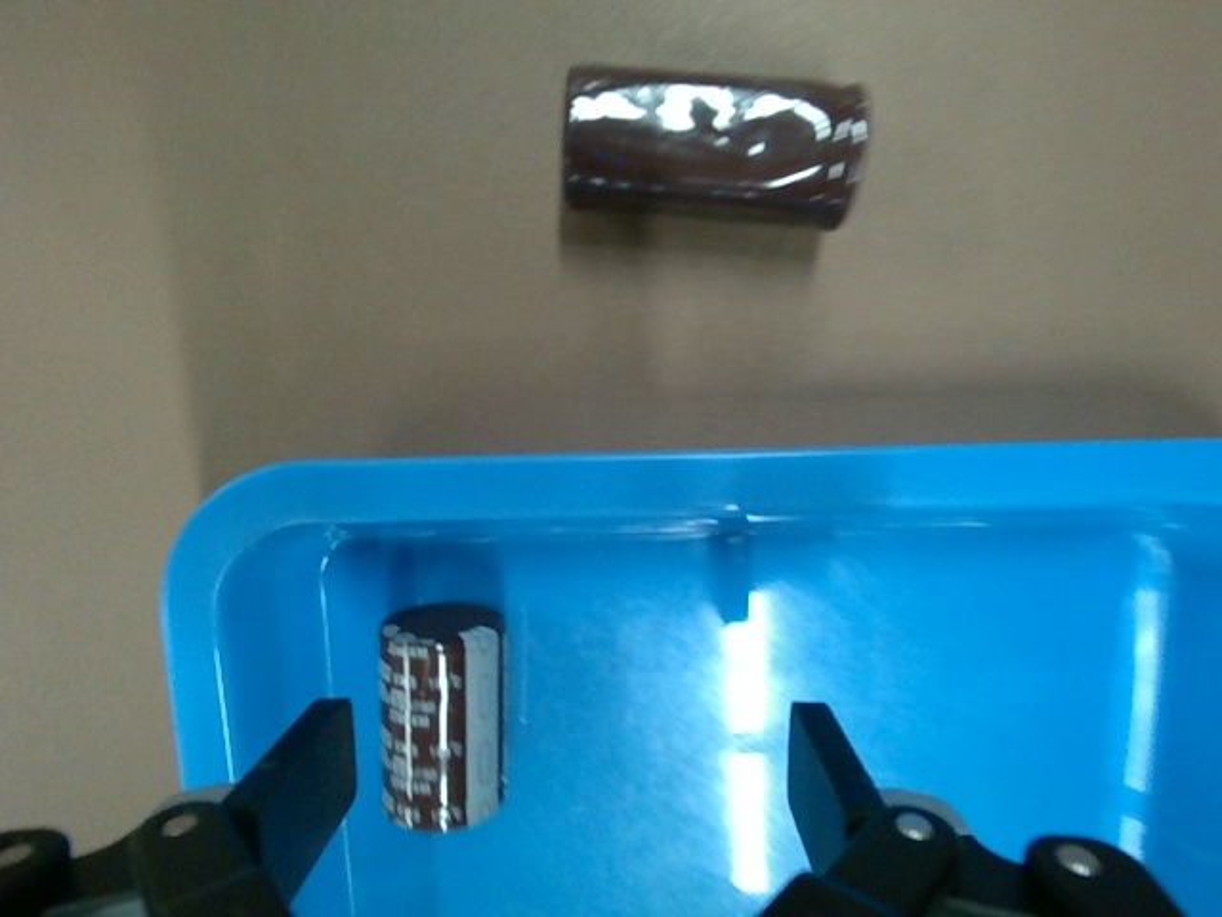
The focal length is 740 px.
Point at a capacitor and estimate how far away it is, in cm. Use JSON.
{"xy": [443, 650], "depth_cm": 16.3}
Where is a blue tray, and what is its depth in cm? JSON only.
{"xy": [999, 612], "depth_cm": 18.8}
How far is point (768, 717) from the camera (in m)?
0.194
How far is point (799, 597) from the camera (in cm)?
18.9
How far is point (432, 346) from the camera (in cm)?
18.4
